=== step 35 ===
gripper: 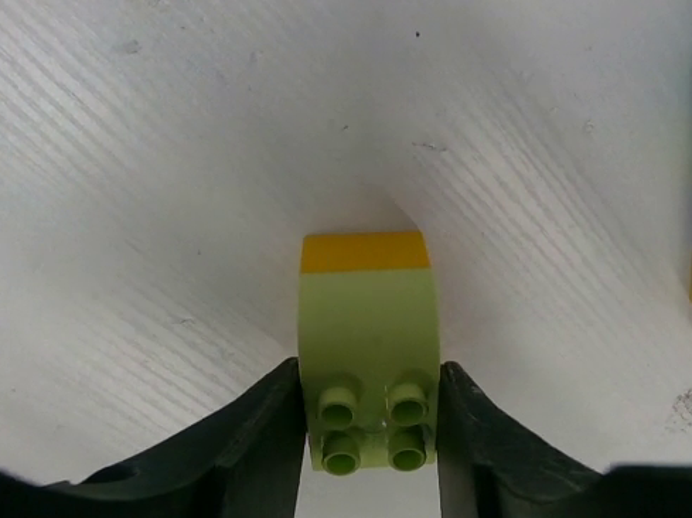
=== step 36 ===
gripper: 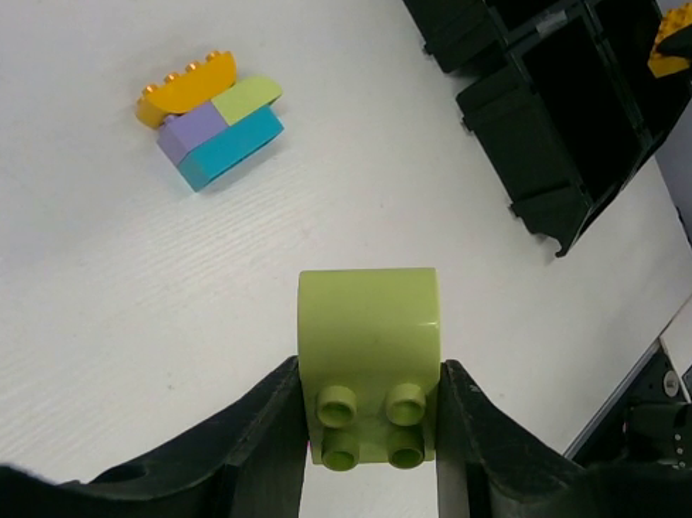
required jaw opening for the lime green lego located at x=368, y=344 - 3.1 cm
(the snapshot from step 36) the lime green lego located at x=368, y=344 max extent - 4.8 cm
